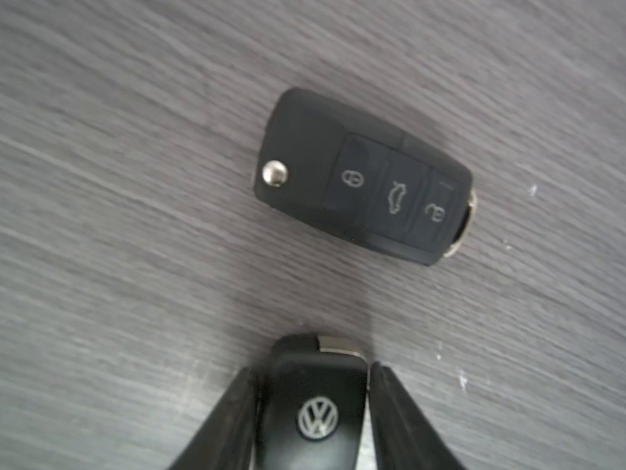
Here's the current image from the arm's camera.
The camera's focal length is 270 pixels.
estimated depth of the spot at pixel (x=620, y=76): 98 mm.
the spot at pixel (x=456, y=208) depth estimate: 81 mm.
the spot at pixel (x=271, y=89) z distance from camera: 83 mm.
3D dist the spot at pixel (x=620, y=76) to the spot at pixel (x=488, y=130): 53 mm.
